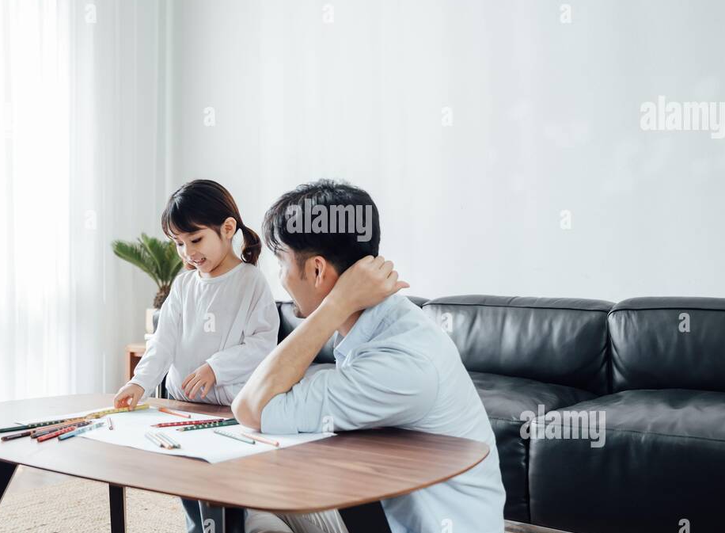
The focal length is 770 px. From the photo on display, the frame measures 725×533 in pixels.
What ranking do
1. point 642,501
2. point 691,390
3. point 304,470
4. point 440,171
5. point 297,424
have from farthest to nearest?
point 440,171 > point 691,390 > point 642,501 > point 297,424 > point 304,470

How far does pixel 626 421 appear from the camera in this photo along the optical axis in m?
2.21

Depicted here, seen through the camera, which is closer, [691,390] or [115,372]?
[691,390]

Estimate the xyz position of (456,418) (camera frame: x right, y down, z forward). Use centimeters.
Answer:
(16, 26, 132)

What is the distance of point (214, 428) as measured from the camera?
4.61 ft

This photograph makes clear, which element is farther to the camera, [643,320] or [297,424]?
[643,320]

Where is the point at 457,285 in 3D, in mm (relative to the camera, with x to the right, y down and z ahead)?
(435, 87, 3586)

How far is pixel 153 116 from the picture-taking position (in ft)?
15.0

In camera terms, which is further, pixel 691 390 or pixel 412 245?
pixel 412 245

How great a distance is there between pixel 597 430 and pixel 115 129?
3160 mm

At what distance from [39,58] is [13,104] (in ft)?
0.97

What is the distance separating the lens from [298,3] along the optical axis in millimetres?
4175

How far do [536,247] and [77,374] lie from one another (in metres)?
2.48

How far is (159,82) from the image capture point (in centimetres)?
467

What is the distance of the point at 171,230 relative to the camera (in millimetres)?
2084

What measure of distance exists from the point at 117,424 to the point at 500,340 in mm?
1871

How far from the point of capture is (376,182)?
3853 mm

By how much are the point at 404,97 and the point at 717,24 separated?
1.39 metres

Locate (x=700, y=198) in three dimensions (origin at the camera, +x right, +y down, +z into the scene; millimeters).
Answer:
(1277, -258, 2973)

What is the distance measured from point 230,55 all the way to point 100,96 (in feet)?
2.61

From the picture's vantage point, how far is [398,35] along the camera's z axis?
149 inches

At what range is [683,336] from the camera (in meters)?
2.67

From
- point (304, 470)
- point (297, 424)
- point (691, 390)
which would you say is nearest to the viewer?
point (304, 470)
